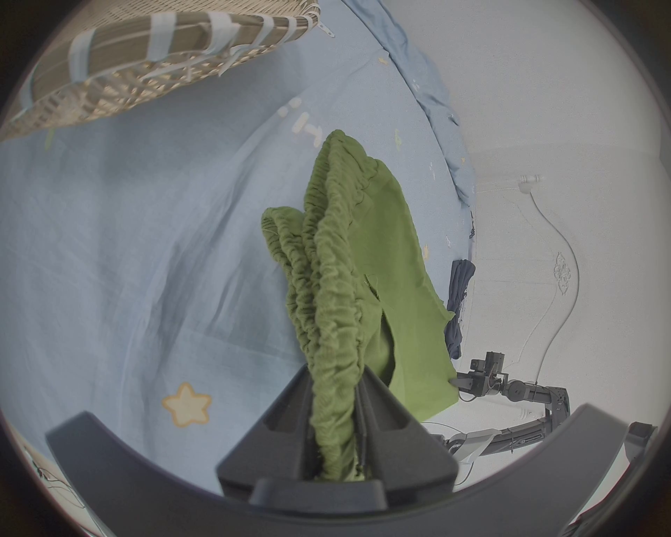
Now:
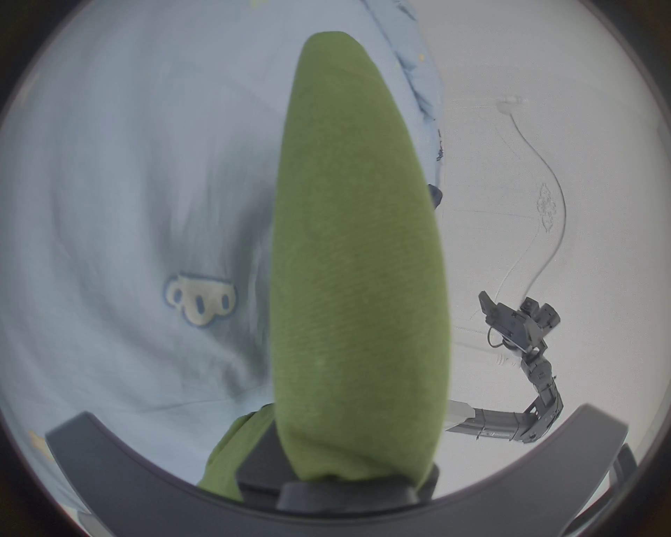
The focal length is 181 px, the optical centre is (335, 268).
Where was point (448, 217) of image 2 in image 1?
[479, 288]
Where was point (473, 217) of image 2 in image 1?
[500, 287]
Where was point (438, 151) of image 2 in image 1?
[470, 230]
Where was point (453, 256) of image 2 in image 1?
[483, 321]
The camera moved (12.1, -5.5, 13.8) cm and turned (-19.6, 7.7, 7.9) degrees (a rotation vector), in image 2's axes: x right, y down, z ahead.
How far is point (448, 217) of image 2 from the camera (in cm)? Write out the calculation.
Same point in image 1: (479, 288)
Lens distortion: too large to triangulate
Depth by eye ≈ 76.1 cm
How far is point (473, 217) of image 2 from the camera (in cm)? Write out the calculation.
Same point in image 1: (500, 287)
Lens distortion: too large to triangulate
Depth by eye ≈ 68.8 cm
